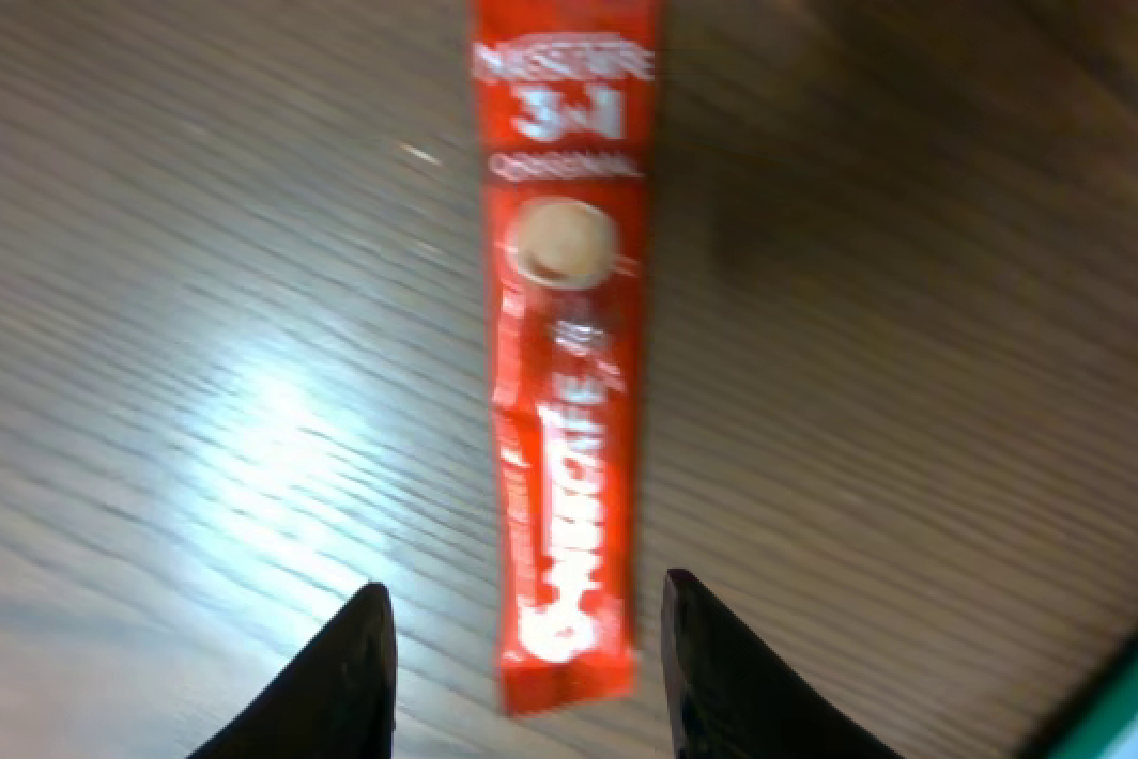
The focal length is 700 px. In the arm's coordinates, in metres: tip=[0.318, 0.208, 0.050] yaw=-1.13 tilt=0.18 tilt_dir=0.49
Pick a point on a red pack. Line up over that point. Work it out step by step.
Red pack: pixel (563, 54)
Where the gripper would land: (514, 482)
Offset right in the picture ≈ 0.008 m
Offset up in the picture ≈ 0.085 m
Picture right, in the arm's axes = (cos(yaw), sin(yaw)) = (cos(-1.13), sin(-1.13)) = (0.427, -0.904)
Picture up, in the arm's axes = (-sin(yaw), cos(yaw)) = (0.904, 0.427)
Move = offset right * picture right + offset up * picture up = 0.008 * (0.427, -0.904) + 0.085 * (0.904, 0.427) = (0.080, 0.029) m
New position = tip + move = (0.318, 0.208) + (0.080, 0.029) = (0.398, 0.237) m
Length of the move = sqrt(0.080^2 + 0.029^2) = 0.085 m
Lined up already (within 0.02 m)? 0.085 >= 0.02, so no
